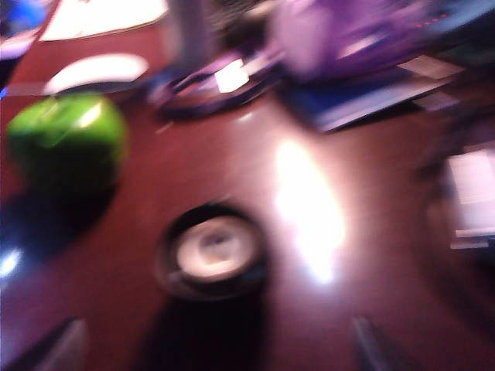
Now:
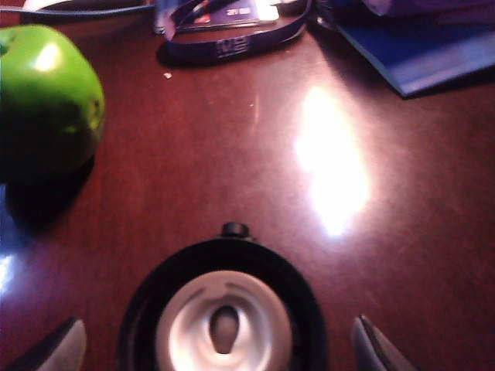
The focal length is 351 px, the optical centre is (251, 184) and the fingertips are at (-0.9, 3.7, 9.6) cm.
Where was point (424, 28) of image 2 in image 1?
[341, 88]
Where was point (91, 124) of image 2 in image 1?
[117, 158]
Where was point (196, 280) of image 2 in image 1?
[199, 226]
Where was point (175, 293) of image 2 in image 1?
[187, 234]
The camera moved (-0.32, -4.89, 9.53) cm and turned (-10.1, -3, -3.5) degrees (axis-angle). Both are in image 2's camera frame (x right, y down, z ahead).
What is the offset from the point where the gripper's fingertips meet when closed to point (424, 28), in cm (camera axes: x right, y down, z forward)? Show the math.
Match in image 1: (341, 88)
Lens distortion: small
Corrected for the turn = (341, 88) rotated by (10.1, 3, 3.5) degrees = (376, 22)
Shift in x = 376 - 424 = -48 px
Pixels from centre = 376 - 251 = 125 px
Depth = (focal length * move right - pixels from centre * move ahead) / shift = (351 * (-0.32) - 125 * 9.53) / (-48) = (-112.32 - 1191.25) / (-48) = -1303.57 / (-48) = 27.2 cm
Right of the camera ≈ 13.2 cm
Down from the camera ≈ -11.9 cm
From the fingertips = (right, down, depth) - fingertips = (13.2, -11.9, 27.2) - (-0.9, 3.7, 9.6) = (14.1, -15.6, 17.6) cm
Would the fingertips close on that exact spot? no
